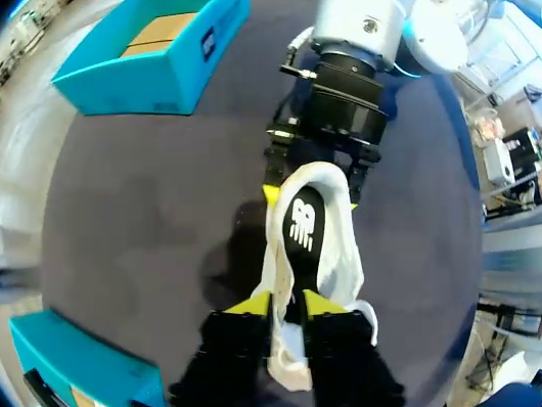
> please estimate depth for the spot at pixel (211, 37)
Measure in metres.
~0.275 meters.
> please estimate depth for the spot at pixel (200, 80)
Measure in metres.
~0.310 meters.
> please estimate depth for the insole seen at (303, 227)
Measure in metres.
~0.259 meters.
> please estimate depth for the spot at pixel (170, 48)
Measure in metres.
~0.188 meters.
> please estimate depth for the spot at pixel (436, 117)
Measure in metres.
~0.367 meters.
